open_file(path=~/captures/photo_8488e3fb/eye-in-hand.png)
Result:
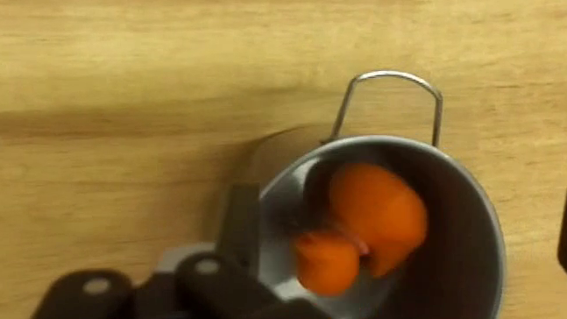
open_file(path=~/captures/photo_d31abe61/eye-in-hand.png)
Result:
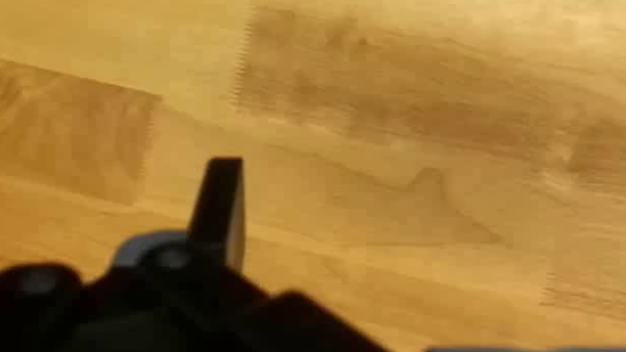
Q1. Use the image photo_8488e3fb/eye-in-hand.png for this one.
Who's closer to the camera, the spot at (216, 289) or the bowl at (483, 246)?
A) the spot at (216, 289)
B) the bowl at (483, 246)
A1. A

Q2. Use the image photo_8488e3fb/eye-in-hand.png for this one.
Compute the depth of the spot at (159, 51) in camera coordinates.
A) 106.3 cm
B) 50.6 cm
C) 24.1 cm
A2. C

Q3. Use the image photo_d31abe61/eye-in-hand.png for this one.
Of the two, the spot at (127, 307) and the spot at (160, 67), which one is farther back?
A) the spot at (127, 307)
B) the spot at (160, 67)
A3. B

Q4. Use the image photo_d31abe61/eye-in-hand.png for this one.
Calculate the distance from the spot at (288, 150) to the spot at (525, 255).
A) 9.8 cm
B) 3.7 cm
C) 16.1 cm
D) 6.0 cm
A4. C

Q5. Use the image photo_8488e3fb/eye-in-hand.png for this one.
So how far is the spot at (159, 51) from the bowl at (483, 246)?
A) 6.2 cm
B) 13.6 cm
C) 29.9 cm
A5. B

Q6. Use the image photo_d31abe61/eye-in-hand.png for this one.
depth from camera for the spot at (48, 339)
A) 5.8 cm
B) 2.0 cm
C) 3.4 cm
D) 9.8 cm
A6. D

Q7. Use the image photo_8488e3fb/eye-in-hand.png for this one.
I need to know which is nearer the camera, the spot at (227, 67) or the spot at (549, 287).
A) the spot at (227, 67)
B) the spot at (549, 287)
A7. A

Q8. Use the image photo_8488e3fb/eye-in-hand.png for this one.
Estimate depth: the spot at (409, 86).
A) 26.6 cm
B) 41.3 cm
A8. A

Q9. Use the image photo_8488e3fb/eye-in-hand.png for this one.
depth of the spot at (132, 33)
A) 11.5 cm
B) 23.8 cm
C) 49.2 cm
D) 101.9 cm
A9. B

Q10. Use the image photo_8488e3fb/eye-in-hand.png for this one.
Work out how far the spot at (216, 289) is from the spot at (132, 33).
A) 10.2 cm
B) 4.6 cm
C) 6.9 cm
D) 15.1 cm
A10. D

